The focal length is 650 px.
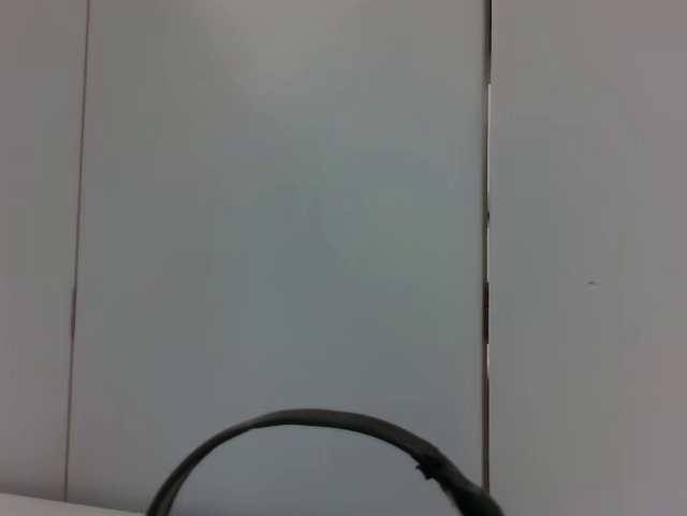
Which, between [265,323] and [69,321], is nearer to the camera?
[265,323]

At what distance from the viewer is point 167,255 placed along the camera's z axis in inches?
23.82

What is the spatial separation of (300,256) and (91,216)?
0.223m

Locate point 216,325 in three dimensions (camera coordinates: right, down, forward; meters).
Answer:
(-0.121, 0.059, 0.584)

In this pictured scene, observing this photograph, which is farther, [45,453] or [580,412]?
[45,453]

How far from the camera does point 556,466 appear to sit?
479mm

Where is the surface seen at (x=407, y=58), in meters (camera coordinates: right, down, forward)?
(0.047, -0.166, 0.538)

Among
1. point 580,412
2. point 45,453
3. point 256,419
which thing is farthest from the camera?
point 45,453

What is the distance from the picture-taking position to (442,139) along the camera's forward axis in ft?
1.719

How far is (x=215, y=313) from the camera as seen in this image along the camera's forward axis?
58.5 centimetres

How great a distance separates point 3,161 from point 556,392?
57.4 centimetres

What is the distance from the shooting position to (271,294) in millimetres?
568

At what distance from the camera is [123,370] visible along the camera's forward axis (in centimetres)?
61.2

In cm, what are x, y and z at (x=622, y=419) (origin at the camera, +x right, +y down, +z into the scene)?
(19.2, 11.3, 46.5)

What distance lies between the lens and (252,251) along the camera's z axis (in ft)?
1.891

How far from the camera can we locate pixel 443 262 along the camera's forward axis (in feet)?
1.699

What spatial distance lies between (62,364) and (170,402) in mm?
123

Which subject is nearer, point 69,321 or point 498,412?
point 498,412

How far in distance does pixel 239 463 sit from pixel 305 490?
0.064 m

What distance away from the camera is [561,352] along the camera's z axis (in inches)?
18.98

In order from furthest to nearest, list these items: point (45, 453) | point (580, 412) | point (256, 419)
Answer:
point (45, 453) → point (256, 419) → point (580, 412)

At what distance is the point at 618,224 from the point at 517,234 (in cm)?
7.1
